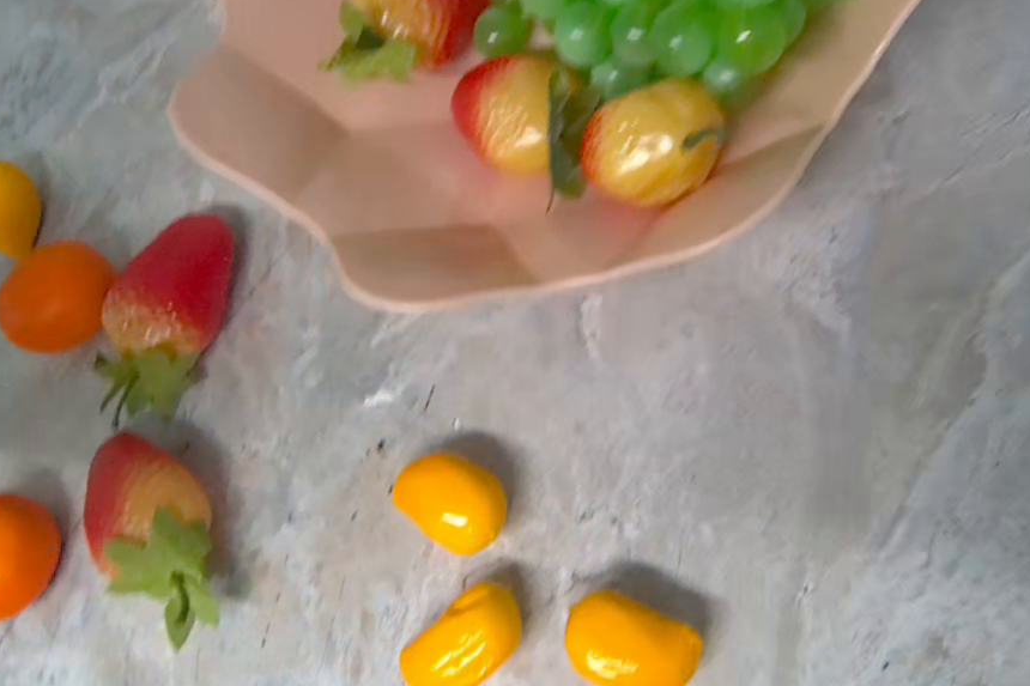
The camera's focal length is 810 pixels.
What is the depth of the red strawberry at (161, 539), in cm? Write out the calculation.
Actual size ~ 3.9 cm
Edges: (89, 545), (209, 536)
Size in the image = sqrt((209 - 89)**2 + (545 - 536)**2) = 120 px
Distance = focal length * actual size / size in the image = 810 * 3.9 / 120 = 26.3 cm
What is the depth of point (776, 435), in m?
0.253
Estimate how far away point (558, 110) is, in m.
0.248
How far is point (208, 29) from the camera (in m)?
0.357
